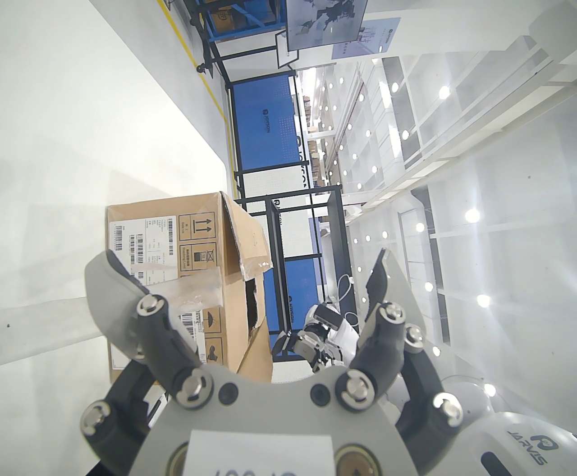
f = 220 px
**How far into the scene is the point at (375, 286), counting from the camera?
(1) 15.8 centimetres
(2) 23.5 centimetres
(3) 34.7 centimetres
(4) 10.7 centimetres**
4

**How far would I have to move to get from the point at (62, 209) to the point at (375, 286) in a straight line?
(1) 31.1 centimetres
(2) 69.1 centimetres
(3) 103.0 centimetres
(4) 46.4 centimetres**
1

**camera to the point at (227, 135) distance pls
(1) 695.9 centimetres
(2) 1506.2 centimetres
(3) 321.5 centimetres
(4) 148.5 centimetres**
3

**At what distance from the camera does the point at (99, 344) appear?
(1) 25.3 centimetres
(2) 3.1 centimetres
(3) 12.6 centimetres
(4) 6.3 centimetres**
1

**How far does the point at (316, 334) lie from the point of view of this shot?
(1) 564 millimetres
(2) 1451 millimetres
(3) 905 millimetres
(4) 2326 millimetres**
1

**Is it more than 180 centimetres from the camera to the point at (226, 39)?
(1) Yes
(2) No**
1

